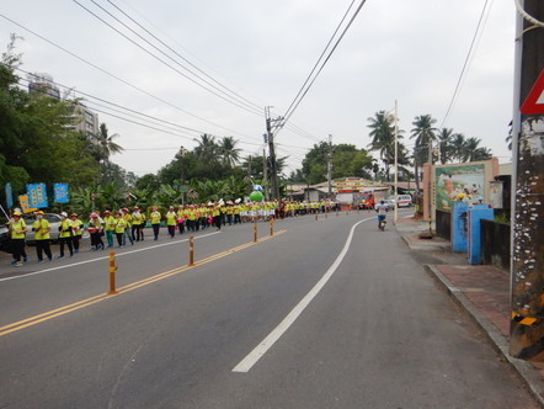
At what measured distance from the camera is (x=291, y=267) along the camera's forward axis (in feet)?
40.7

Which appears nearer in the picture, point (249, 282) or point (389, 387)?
point (389, 387)

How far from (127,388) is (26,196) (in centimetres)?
2042

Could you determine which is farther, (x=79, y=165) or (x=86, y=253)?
(x=79, y=165)

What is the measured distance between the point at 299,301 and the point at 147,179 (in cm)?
6307

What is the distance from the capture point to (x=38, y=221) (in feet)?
51.3

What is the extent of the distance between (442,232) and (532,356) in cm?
1691

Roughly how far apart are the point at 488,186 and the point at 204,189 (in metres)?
26.4

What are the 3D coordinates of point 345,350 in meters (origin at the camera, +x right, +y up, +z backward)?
(0.88, -1.76, -5.63)

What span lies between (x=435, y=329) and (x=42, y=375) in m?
5.04

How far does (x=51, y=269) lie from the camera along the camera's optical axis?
13.6 meters

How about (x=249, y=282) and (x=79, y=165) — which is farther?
(x=79, y=165)

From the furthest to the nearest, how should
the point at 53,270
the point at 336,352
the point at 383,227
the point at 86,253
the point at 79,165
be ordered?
the point at 79,165 > the point at 383,227 > the point at 86,253 > the point at 53,270 > the point at 336,352

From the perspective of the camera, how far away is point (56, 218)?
22.8 meters

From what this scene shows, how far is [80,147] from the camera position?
35514mm

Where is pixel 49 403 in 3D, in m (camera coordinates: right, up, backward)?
(-2.03, -1.82, -4.25)

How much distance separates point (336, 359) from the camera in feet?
17.5

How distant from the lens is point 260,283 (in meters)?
10.0

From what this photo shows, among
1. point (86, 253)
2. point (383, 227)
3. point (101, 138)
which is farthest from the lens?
point (101, 138)

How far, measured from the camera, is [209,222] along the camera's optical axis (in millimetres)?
31969

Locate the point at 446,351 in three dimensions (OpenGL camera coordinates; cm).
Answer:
(210, -177, -562)

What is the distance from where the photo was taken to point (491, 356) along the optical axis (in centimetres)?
541

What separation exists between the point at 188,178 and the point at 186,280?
2353 inches
